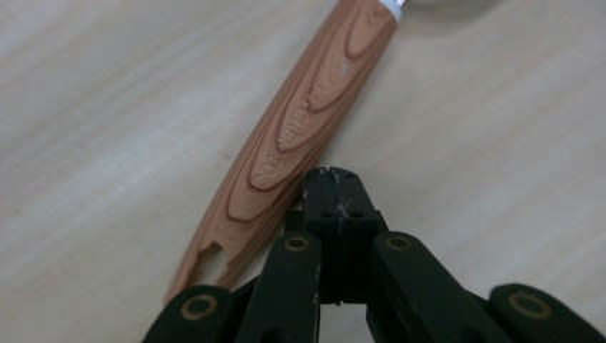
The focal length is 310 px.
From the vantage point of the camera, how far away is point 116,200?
0.122 m

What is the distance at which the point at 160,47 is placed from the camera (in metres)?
0.123

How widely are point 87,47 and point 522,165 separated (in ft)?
0.612

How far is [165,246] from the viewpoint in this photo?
4.84 inches

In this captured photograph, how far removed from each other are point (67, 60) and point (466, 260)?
18.2 cm

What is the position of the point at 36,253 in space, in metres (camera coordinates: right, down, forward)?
(-0.103, 0.032, 0.119)

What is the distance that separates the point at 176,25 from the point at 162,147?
0.162 feet

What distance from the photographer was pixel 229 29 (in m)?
0.125

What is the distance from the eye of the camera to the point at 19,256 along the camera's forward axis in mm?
118

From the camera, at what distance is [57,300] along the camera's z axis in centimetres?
12.0

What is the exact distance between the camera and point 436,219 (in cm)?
13.1

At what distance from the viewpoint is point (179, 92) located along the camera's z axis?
12.3cm

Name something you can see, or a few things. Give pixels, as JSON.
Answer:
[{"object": "wood-grain handle", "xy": [300, 120]}]

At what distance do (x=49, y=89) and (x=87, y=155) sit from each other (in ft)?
0.096

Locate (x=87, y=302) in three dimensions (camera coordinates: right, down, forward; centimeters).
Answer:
(-8.4, 5.1, 12.1)
